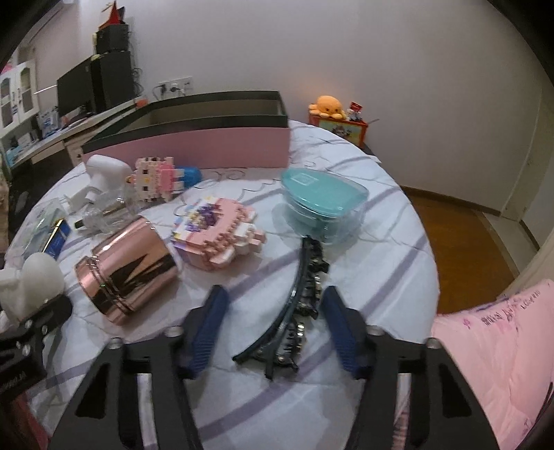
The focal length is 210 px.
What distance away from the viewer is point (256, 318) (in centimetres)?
10.9

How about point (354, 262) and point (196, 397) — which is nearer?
point (196, 397)

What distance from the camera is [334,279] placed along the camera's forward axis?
12.8 cm

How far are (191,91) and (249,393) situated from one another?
1487mm

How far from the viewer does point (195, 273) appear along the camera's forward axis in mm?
129

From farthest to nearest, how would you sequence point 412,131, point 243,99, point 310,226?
point 412,131 → point 243,99 → point 310,226

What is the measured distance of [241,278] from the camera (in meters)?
0.128

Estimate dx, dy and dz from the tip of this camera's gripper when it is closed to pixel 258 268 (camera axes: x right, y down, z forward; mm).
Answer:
(-10, -17, 4)

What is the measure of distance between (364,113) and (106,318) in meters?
1.535

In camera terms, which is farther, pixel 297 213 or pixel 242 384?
pixel 297 213

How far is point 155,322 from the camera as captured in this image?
0.336 feet

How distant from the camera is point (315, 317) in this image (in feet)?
0.345

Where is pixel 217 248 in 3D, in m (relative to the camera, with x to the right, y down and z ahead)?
(-0.032, 0.006, 0.120)

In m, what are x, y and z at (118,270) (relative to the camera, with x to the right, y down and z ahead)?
(-0.081, 0.017, 0.089)

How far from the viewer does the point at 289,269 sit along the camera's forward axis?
13.3 centimetres

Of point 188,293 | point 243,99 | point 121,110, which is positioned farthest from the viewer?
point 121,110

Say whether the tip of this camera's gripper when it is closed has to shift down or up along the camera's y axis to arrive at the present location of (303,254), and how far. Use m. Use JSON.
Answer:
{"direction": "up", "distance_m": 0.026}

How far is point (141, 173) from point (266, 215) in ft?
0.415

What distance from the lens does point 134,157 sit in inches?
8.10

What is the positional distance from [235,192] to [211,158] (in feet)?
0.200

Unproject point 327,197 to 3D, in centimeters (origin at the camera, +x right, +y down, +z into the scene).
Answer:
(3.8, -2.8, 14.3)

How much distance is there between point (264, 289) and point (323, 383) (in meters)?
0.063

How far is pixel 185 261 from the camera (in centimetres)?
13.2

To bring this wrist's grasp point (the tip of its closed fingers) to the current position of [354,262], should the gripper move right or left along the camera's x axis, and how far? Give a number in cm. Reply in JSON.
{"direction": "right", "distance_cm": 5.4}

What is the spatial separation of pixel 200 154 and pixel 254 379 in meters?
0.216

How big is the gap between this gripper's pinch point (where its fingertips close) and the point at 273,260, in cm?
2.3

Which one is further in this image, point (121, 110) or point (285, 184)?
point (121, 110)
